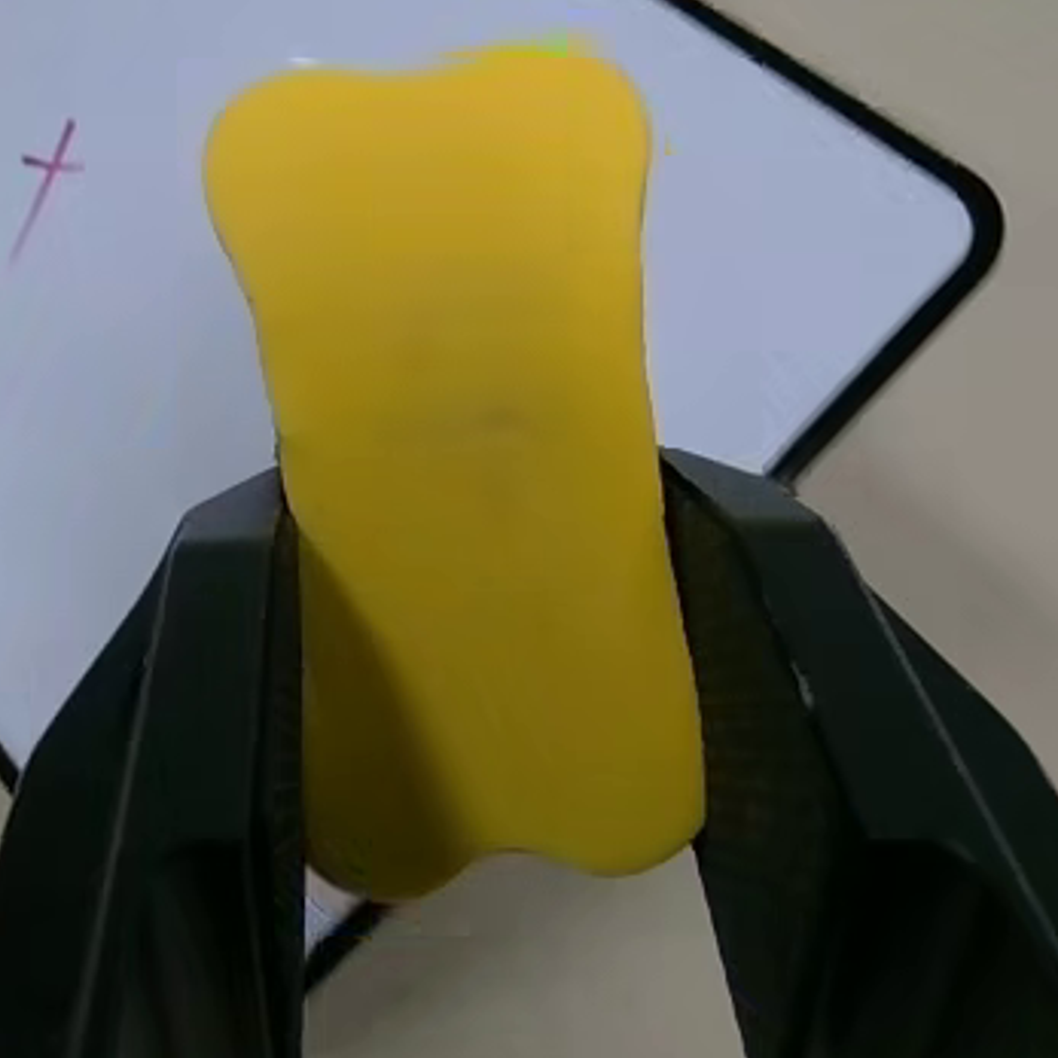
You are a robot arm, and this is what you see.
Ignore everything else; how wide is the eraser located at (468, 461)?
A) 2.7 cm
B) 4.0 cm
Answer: A
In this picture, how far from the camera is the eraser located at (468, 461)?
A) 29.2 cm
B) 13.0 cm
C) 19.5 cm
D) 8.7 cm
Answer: D
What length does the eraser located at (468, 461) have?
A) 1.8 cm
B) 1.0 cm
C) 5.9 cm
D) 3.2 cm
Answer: C
